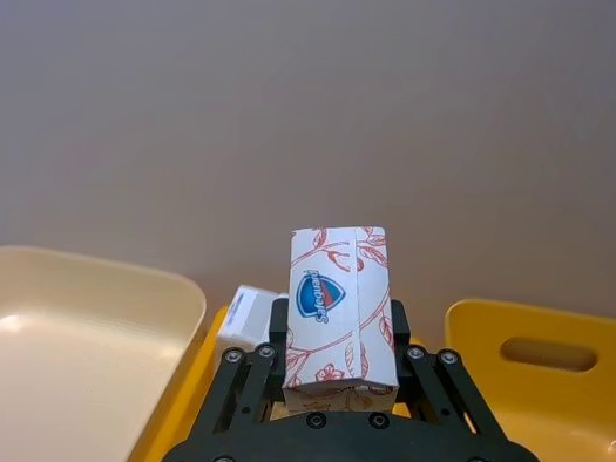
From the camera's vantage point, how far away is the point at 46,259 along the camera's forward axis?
1.457ft

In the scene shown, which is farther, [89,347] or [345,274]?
[89,347]

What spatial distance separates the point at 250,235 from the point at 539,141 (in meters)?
0.233

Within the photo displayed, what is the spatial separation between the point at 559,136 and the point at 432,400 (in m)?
0.248

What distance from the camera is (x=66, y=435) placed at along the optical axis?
0.365m

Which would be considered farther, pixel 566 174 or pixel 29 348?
pixel 29 348

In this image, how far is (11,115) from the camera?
38.1cm

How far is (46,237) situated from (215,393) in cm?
38.1

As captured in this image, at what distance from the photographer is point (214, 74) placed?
0.332 metres

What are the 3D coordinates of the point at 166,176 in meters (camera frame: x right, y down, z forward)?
(-0.118, -0.046, 0.383)

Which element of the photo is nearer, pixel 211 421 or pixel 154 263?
pixel 211 421

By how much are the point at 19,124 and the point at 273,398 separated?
363 millimetres

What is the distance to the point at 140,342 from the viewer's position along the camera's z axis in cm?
45.4

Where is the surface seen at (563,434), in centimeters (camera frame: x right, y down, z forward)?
(22.8, 18.2, 41.0)

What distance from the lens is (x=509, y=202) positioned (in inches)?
13.34

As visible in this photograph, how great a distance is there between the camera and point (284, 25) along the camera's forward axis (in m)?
0.307

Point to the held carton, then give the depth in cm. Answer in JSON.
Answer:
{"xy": [337, 306], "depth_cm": 15.0}

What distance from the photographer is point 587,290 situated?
363 mm
